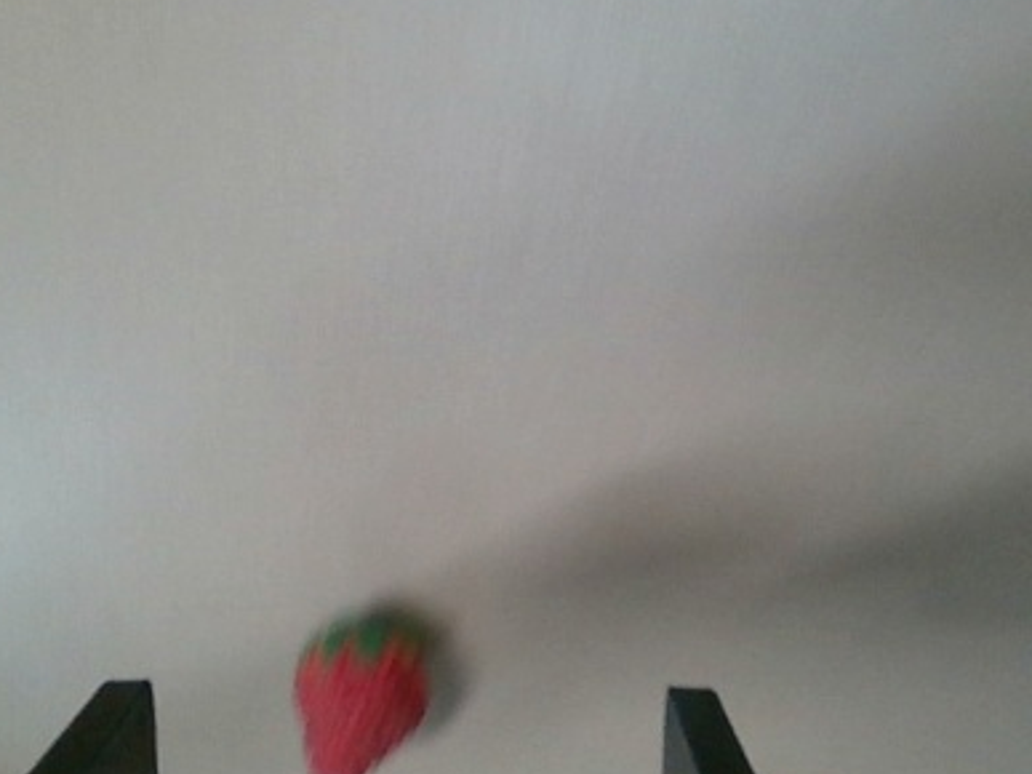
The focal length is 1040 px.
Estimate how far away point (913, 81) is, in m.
0.180
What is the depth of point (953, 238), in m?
0.184
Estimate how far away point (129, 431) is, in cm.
27.0
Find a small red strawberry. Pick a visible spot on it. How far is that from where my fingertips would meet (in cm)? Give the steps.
Where the fingertips would meet: pixel (416, 721), depth ~ 16.4 cm
Small red strawberry: pixel (361, 681), depth ~ 24.6 cm
Forward = object depth - fingertip depth = 24.6 - 16.4 = 8.2 cm
Right of the fingertips ~ -1.9 cm
Down from the fingertips ~ 2.0 cm
Total distance = sqrt(forward**2 + right**2 + down**2) = sqrt(8.2**2 + (-1.9)**2 + 2.0**2) = 8.7 cm
